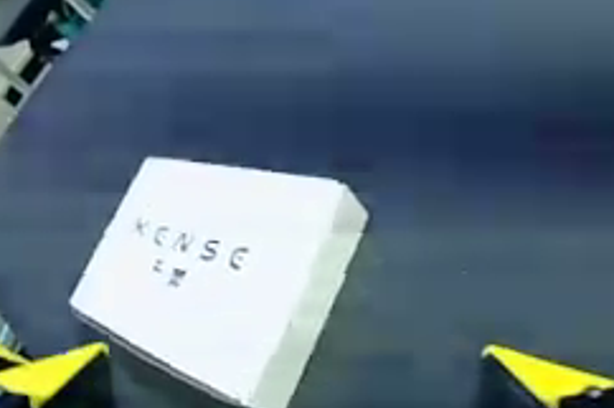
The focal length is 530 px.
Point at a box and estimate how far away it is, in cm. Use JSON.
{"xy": [219, 277], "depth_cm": 33.4}
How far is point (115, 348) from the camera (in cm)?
40.2
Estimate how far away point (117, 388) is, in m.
0.38
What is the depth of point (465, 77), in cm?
36.9
